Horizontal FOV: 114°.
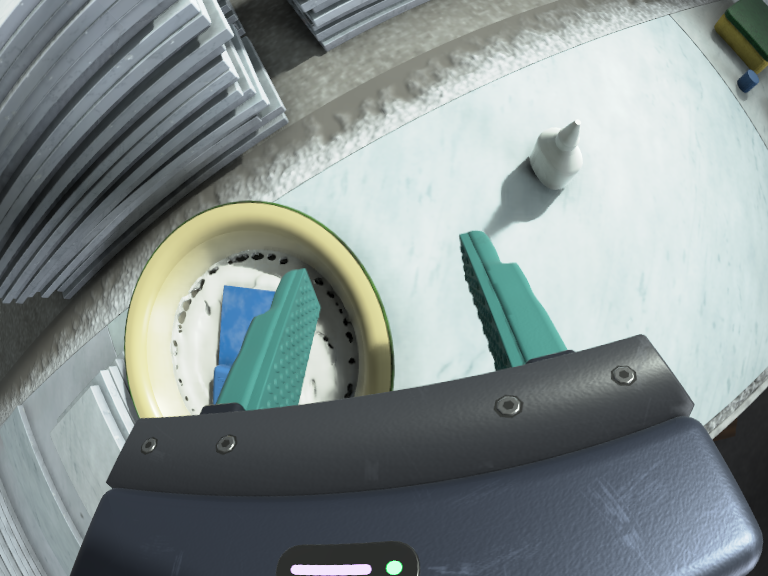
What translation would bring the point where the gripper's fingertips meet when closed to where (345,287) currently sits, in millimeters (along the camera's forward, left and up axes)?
(53, 21, -6)

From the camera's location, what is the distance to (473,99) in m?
0.254

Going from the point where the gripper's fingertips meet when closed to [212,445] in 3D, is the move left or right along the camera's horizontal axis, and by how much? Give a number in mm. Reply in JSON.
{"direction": "left", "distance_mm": 33}

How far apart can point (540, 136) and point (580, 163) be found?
3.0 cm

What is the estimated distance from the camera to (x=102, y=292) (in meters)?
0.311

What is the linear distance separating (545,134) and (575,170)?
0.093 ft

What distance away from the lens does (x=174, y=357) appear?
0.249 metres

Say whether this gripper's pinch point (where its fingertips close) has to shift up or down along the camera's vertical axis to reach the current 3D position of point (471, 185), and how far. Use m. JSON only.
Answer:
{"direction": "up", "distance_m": 0.063}

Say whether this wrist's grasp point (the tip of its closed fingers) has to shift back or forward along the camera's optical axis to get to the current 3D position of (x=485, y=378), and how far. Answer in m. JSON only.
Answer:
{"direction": "back", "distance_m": 0.089}

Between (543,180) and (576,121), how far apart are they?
0.064 m

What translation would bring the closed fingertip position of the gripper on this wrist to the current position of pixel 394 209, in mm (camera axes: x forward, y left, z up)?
(104, -6, 47)

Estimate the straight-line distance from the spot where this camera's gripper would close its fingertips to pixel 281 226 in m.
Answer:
0.089

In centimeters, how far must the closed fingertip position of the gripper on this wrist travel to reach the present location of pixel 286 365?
5.8

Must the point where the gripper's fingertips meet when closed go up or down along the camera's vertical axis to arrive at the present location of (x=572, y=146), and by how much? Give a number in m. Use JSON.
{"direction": "up", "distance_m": 0.074}

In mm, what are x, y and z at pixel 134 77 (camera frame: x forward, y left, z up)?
(162, 140, 118)

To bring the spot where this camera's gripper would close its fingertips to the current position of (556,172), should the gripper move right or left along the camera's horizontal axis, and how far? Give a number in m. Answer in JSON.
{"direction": "right", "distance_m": 0.104}

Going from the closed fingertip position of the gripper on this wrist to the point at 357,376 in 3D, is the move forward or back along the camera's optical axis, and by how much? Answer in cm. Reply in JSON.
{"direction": "forward", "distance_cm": 7.4}

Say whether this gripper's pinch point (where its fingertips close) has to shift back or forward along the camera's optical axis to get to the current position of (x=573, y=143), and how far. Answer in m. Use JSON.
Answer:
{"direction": "forward", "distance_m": 0.036}

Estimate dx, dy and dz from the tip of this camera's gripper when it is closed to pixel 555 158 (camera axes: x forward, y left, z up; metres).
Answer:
(0.053, -0.101, 0.071)

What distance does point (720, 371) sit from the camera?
0.675 feet
